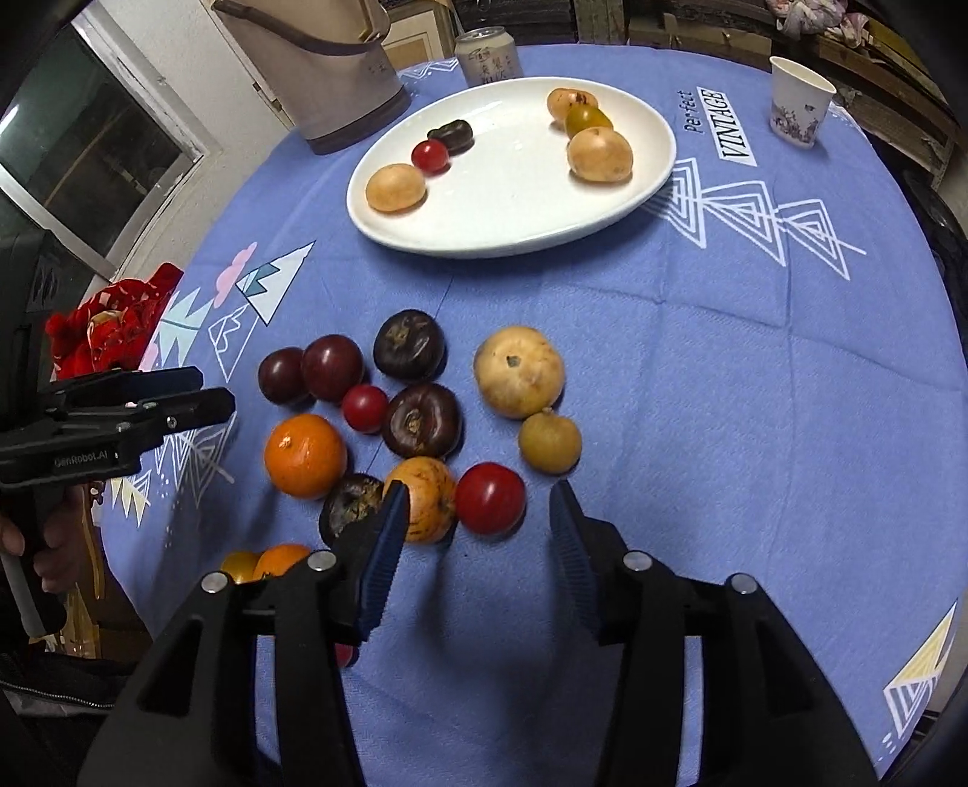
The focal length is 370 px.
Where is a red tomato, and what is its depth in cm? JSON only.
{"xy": [492, 496], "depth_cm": 15.1}
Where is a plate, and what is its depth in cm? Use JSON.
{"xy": [506, 198], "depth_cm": 23.8}
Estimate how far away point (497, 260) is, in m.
0.225
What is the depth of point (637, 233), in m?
0.205
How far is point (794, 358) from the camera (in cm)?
14.9
